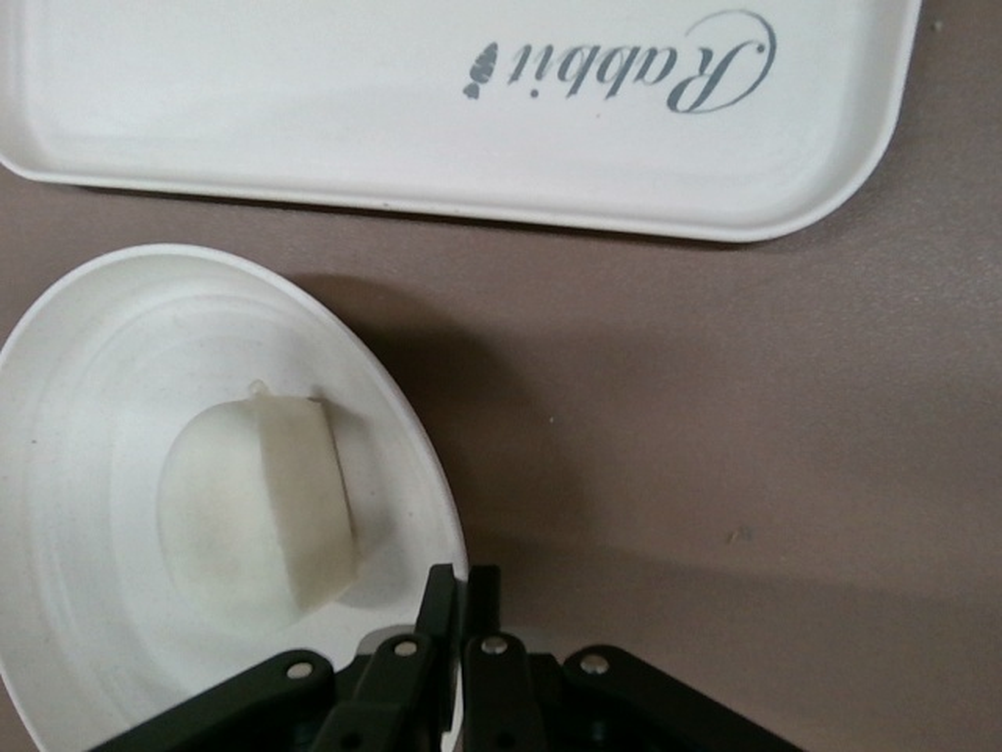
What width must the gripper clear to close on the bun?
Around 51 millimetres
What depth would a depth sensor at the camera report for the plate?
Around 190 millimetres
